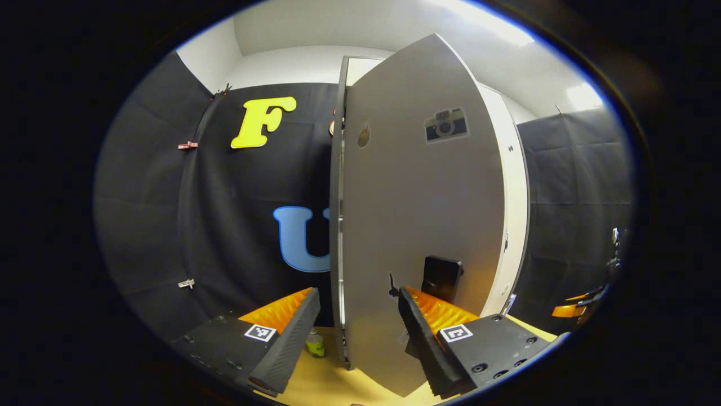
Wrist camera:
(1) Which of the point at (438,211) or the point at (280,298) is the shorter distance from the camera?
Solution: The point at (438,211)
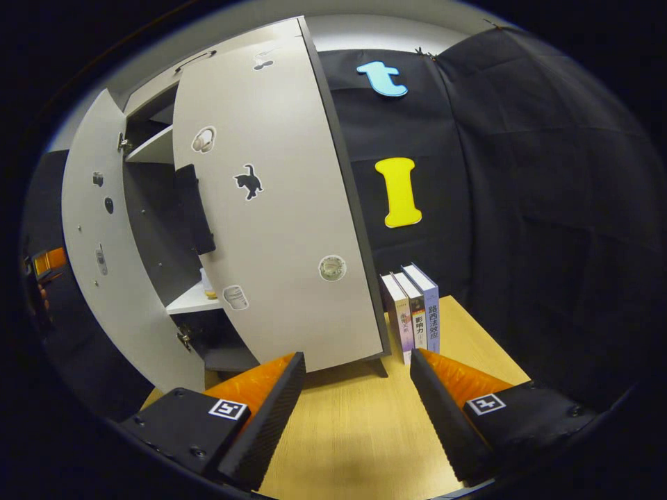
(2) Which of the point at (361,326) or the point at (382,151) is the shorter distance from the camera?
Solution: The point at (361,326)
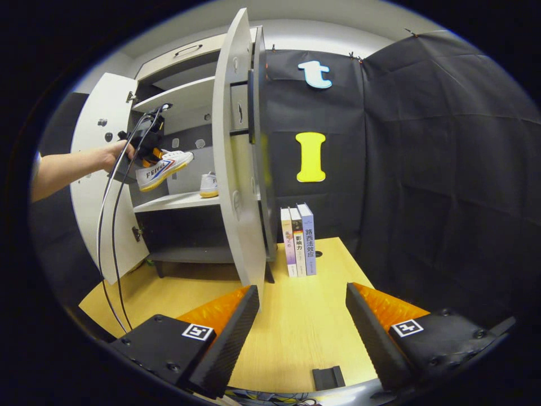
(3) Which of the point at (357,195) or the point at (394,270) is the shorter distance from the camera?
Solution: The point at (394,270)
